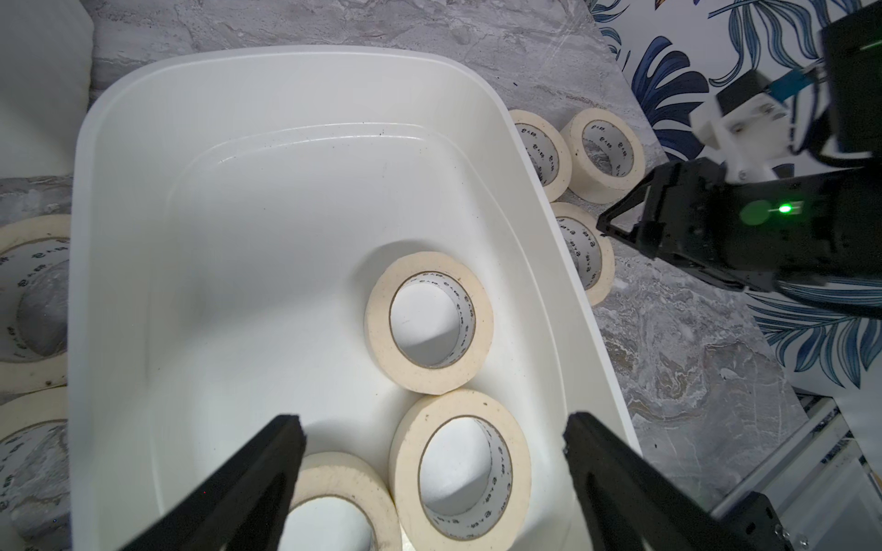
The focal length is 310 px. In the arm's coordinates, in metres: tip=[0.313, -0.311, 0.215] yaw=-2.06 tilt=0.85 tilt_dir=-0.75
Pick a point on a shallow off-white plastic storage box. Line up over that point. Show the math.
Shallow off-white plastic storage box: pixel (271, 169)
Going straight down, the gripper lands at: (371, 395)
Offset right in the picture ≈ -0.111 m
Offset up in the picture ≈ 0.198 m
Picture right, in the arm's axes = (cos(yaw), sin(yaw)) = (cos(-2.06), sin(-2.06)) = (-0.470, -0.883)
Picture up, in the arm's axes = (-sin(yaw), cos(yaw)) = (0.883, -0.470)
Move = offset right × picture right + offset up × picture up = -0.111 × (-0.470, -0.883) + 0.198 × (0.883, -0.470) = (0.227, 0.005) m
Goal = tip + move = (0.313, -0.311) + (0.227, 0.005) = (0.540, -0.306) m
Distance to move = √(0.227² + 0.005²) = 0.227 m
Lined up before the move (within 0.02 m)? 0.227 ≥ 0.02, so no
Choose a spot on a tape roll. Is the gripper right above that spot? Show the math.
Tape roll: pixel (485, 526)
Going straight down, the gripper lands at: (371, 395)
Offset right in the picture ≈ 0.092 m
Offset up in the picture ≈ -0.090 m
Picture right, in the arm's axes = (cos(yaw), sin(yaw)) = (cos(-2.06), sin(-2.06)) = (-0.470, -0.883)
Picture up, in the arm's axes = (-sin(yaw), cos(yaw)) = (0.883, -0.470)
Move = offset right × picture right + offset up × picture up = 0.092 × (-0.470, -0.883) + (-0.090) × (0.883, -0.470) = (-0.123, -0.039) m
Goal = tip + move = (0.313, -0.311) + (-0.123, -0.039) = (0.190, -0.350) m
Distance to move = √((-0.123)² + (-0.039)²) = 0.129 m
Lined up (within 0.02 m)? 0.129 ≥ 0.02, so no
